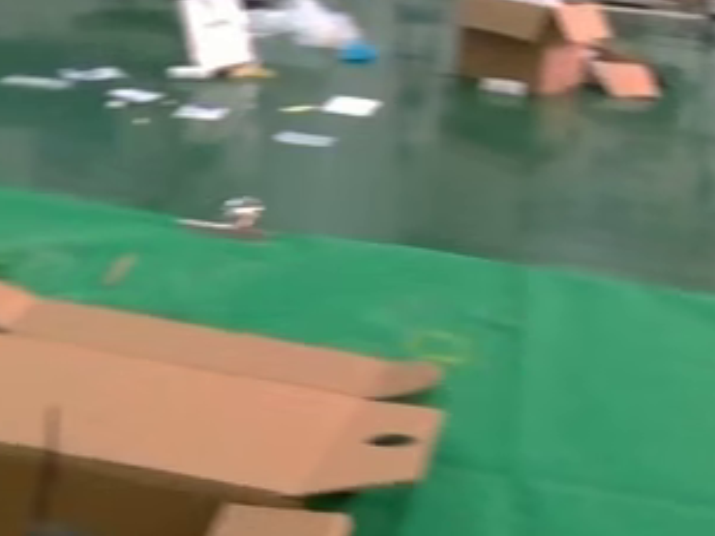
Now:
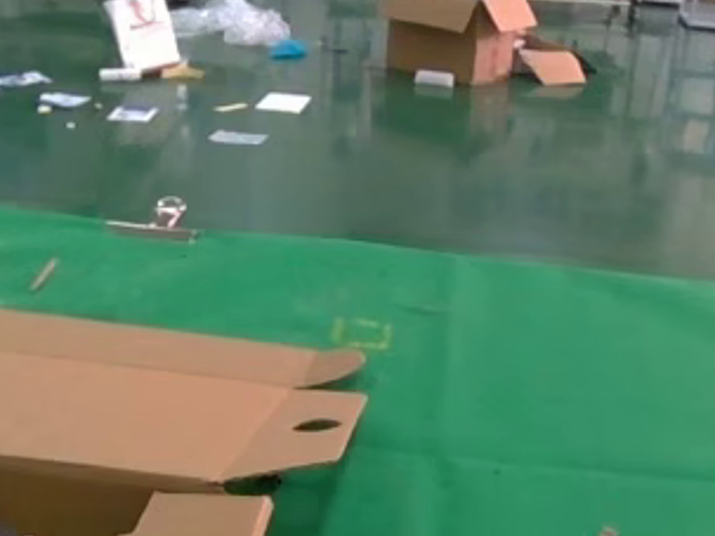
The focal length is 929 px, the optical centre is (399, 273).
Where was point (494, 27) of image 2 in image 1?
[564, 37]
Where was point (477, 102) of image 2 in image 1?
[545, 112]
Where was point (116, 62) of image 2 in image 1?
[187, 60]
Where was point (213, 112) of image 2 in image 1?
[281, 112]
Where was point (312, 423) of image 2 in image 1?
[387, 438]
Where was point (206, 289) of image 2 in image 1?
[278, 292]
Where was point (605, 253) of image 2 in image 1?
[671, 271]
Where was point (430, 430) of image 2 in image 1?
[506, 451]
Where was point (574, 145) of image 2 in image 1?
[642, 159]
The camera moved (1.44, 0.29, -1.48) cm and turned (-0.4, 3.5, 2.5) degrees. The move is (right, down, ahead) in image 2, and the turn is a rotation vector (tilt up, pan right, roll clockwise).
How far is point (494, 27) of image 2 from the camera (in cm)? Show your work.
In image 1: (564, 37)
Lens distortion: small
Corrected for the turn = (564, 37) rotated by (0.4, -3.5, -2.5) degrees = (496, 26)
Parallax in x = 496 - 494 = 2 px, too small to triangulate
Estimated depth ≈ 408.9 cm
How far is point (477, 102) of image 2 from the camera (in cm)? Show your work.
In image 1: (545, 112)
Lens distortion: small
Corrected for the turn = (545, 112) rotated by (0.4, -3.5, -2.5) degrees = (480, 102)
Parallax in x = 480 - 477 = 3 px, too small to triangulate
Estimated depth ≈ 394.4 cm
